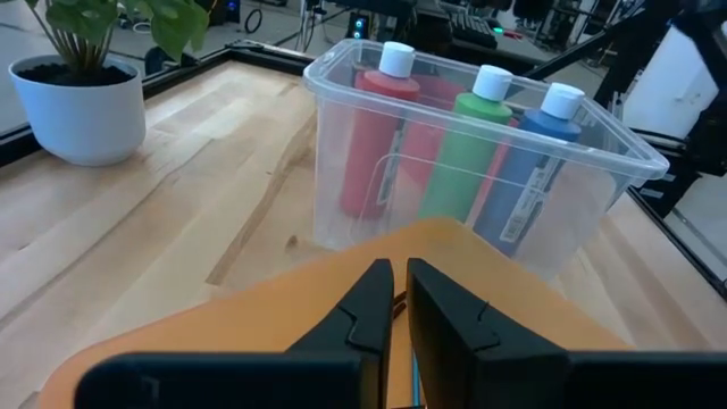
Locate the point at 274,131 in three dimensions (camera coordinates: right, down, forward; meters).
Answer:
(-0.128, -0.106, 0.508)

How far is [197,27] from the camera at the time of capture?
1.074 ft

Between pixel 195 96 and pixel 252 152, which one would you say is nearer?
pixel 252 152

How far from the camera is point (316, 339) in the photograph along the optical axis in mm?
61

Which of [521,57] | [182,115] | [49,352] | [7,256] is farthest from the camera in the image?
[521,57]

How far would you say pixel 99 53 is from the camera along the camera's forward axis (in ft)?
1.071

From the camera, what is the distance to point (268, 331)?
0.177 m

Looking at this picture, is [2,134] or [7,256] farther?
[2,134]

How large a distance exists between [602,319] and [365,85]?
29.2cm

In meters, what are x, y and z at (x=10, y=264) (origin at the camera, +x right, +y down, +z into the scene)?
(-0.251, 0.039, 0.257)

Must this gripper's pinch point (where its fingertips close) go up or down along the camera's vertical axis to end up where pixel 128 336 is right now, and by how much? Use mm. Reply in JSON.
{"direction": "down", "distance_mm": 38}

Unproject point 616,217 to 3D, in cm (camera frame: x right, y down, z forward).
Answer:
(33.4, 1.3, 48.8)

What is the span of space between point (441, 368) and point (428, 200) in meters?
0.210

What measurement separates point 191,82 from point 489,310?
65.2 cm

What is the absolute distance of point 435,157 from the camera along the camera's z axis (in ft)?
0.830

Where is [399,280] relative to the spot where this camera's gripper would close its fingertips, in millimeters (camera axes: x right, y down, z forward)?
(9, 24, 112)

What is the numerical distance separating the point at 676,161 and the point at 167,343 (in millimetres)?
910

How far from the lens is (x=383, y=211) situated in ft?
0.959

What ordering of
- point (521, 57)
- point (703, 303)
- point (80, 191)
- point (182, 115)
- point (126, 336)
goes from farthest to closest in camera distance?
point (521, 57) > point (182, 115) > point (703, 303) > point (80, 191) > point (126, 336)

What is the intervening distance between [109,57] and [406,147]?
314 mm

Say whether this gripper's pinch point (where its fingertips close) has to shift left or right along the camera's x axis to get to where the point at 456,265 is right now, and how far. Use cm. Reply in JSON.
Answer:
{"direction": "right", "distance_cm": 4.8}

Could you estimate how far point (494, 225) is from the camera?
0.283 m

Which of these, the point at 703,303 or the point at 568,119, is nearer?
the point at 568,119

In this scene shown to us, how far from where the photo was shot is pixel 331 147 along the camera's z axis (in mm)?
264

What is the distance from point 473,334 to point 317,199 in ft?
0.812

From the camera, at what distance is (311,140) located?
507mm

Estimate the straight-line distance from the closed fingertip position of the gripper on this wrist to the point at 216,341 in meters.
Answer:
0.107
